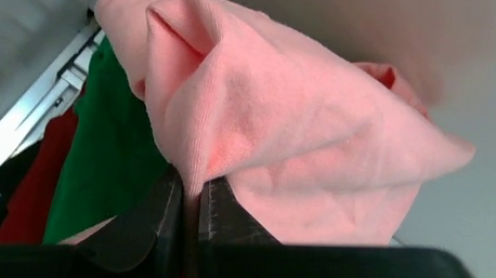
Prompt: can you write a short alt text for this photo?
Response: a black gripper holds up a bunched pink cloth, with green and red fabric off to the left.

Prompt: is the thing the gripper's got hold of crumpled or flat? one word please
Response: crumpled

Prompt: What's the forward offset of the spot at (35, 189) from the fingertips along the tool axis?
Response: approx. 7.8 cm

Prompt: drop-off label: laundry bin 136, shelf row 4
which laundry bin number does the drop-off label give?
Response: the label says laundry bin 136.

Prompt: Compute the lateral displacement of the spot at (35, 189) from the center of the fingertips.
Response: 12.3 cm left

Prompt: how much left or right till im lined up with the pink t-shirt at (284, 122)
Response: 2.9 cm right

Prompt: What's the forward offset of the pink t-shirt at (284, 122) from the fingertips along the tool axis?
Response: approx. 0.8 cm

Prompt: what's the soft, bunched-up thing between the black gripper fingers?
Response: it's a piece of pink fabric, maybe a garment or a cloth.

